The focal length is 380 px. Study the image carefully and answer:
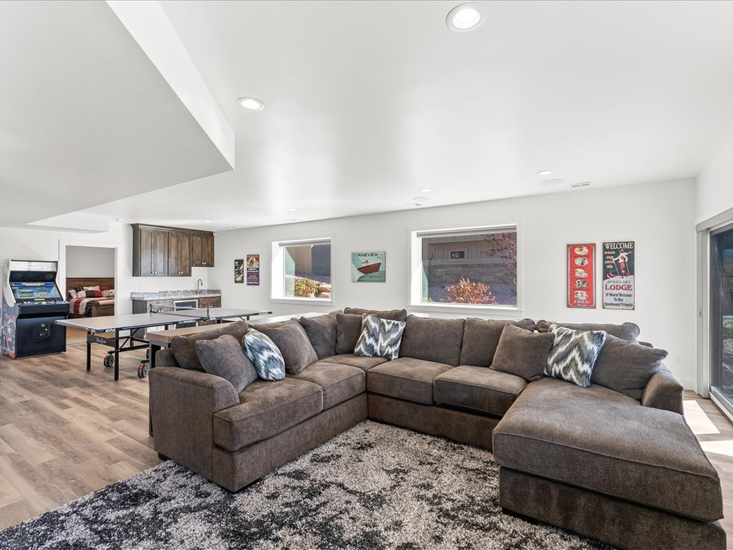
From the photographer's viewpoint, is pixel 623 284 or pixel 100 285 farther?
pixel 100 285

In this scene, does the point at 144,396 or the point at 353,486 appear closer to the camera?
the point at 353,486

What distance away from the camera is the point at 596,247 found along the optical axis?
4571 mm

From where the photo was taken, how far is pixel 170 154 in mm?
2599

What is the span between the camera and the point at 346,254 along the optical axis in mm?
6850

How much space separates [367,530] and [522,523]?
0.81 meters

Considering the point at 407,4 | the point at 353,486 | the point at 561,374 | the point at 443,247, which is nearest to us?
the point at 407,4

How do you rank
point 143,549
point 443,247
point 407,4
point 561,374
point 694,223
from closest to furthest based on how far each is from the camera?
point 407,4 < point 143,549 < point 561,374 < point 694,223 < point 443,247

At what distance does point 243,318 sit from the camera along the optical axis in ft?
20.2

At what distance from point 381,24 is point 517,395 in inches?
98.7

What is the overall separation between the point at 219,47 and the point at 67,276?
36.8 ft

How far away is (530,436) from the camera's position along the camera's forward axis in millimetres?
1954

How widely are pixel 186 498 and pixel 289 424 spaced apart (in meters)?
0.69

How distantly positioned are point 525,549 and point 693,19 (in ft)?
8.18

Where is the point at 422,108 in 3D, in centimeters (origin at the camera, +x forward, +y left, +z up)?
(245, -37, 109)

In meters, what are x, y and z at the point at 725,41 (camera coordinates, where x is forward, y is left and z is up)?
(1.70, -1.69, 1.10)

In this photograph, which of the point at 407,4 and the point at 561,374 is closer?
the point at 407,4

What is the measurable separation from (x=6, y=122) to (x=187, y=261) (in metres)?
6.63

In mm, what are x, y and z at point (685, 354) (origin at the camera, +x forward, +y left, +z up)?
(4124, -3622, -898)

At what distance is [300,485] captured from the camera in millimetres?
2357

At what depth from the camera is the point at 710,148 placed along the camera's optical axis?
3.12 meters

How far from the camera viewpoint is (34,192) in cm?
382

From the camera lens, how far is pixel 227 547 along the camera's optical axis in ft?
6.01
